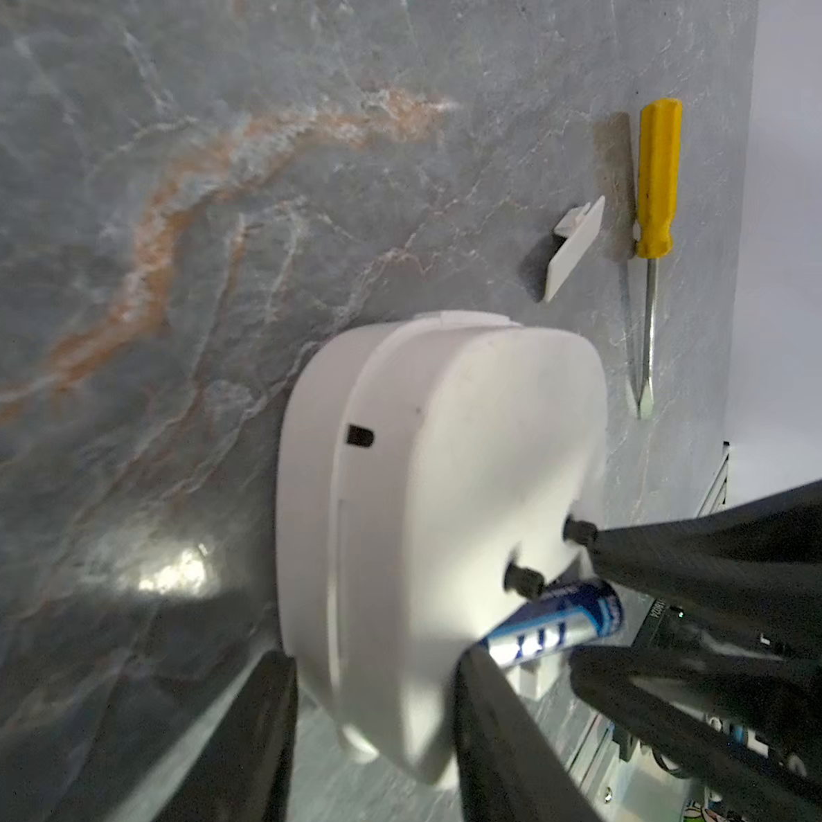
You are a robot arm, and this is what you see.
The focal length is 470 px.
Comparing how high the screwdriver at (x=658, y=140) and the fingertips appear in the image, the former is higher.
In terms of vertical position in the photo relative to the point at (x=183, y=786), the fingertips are further up.
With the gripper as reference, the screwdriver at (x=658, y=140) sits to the right.
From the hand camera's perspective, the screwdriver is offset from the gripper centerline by 0.095 metres up.
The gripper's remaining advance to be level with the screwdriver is 0.185 metres.
